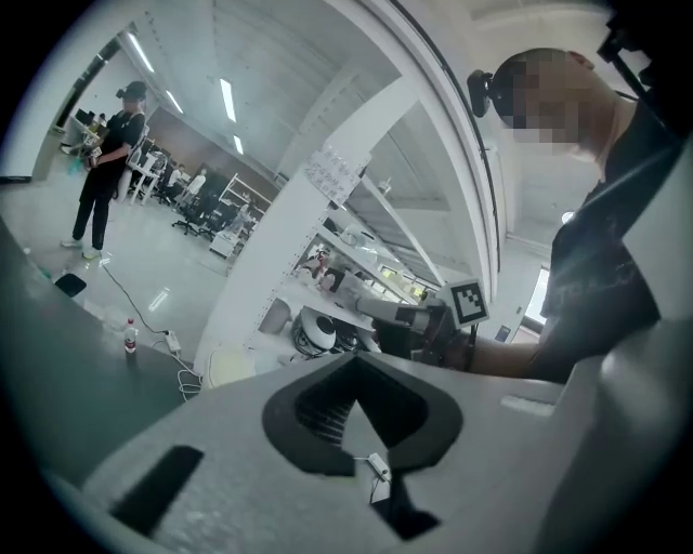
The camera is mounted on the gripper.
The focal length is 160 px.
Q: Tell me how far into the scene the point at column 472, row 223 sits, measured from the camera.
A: 1663 mm.
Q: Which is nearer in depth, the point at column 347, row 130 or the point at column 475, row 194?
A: The point at column 347, row 130.
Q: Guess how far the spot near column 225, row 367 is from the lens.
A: 535 mm.
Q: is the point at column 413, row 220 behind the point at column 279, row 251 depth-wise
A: Yes.
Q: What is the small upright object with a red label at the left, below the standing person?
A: It is a drink bottle with a red label.
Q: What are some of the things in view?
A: In view are people, office chairs, desks, shelves, ceiling lights, a bottle, a power strip with cables, and a black-and-white square marker.
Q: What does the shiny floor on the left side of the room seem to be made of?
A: It seems to be a smooth, glossy hard material, such as polished tile or coated concrete.
